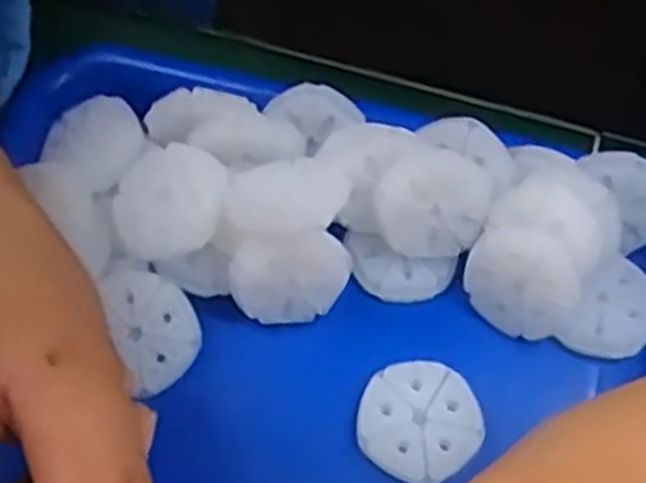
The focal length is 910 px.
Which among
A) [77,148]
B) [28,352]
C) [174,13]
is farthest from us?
[174,13]

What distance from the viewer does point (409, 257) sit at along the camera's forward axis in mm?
305

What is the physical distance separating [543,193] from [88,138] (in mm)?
152

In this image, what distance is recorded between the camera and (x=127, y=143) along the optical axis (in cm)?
31.4

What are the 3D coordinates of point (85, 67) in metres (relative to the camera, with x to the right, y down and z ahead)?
(-0.084, -0.061, 0.330)

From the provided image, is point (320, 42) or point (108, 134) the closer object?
point (108, 134)

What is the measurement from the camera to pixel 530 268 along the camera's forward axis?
0.934 feet

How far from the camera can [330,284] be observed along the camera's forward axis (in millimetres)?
292

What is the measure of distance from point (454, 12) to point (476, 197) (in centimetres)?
15.3

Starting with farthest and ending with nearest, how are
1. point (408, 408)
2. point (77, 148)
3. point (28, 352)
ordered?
point (77, 148)
point (408, 408)
point (28, 352)

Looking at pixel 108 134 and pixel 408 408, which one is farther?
pixel 108 134

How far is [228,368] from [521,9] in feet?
0.705

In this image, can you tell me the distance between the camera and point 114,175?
0.307 metres

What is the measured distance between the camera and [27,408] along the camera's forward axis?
0.187 meters

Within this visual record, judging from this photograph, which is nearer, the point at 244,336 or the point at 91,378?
the point at 91,378

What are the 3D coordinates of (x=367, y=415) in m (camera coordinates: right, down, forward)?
(0.014, 0.055, 0.280)

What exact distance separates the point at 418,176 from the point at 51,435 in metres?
0.147

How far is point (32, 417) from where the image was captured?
18.6 centimetres

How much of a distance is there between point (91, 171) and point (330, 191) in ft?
0.273

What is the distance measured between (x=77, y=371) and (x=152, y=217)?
0.101 meters

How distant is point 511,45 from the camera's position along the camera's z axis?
413 millimetres

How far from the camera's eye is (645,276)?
0.304 m

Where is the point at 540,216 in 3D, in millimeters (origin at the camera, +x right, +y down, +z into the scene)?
(69, -8, 286)
